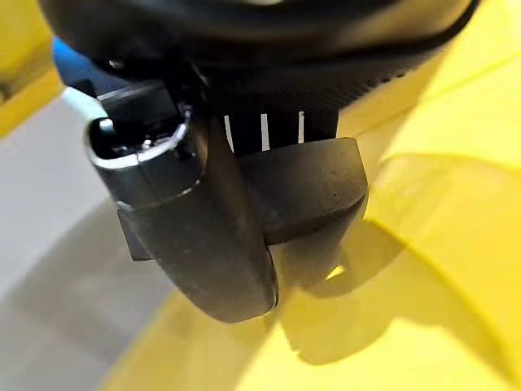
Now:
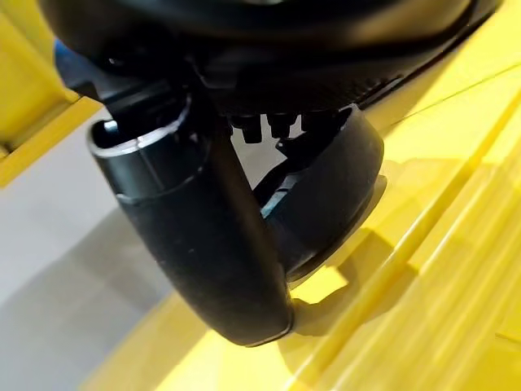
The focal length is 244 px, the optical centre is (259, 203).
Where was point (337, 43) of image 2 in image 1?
on the gripper
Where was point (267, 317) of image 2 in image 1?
on the gripper
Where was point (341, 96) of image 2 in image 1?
on the gripper
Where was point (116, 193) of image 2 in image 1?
on the gripper
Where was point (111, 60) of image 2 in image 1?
on the gripper
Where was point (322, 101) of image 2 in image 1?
on the gripper
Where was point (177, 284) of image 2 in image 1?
on the gripper
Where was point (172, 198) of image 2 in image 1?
on the gripper
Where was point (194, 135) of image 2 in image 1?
on the gripper
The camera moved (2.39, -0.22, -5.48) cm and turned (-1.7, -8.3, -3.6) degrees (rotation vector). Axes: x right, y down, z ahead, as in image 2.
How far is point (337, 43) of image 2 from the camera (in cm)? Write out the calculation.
Match in image 1: it moves with the camera, so can't triangulate
Depth ≈ 4.8 cm
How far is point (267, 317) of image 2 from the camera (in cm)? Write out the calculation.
Match in image 1: it moves with the camera, so can't triangulate
Depth ≈ 7.9 cm
